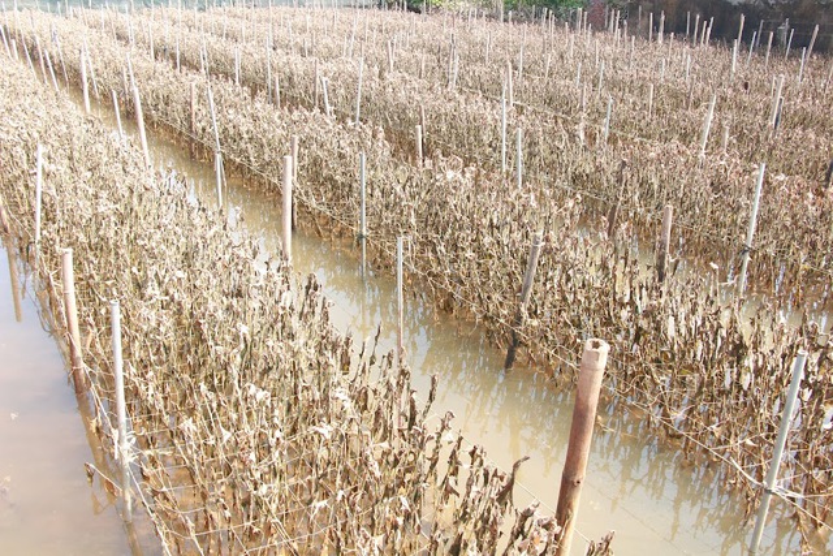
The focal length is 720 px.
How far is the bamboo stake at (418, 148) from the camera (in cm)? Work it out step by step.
Edge pixels: (418, 124), (420, 167)
Actual size: about 39.7 cm
Size in the image = sqrt((420 - 418)^2 + (167 - 124)^2) = 43 px
Depth = focal length * actual size / size in the image = 720 * 39.7 / 43 = 664.7 cm
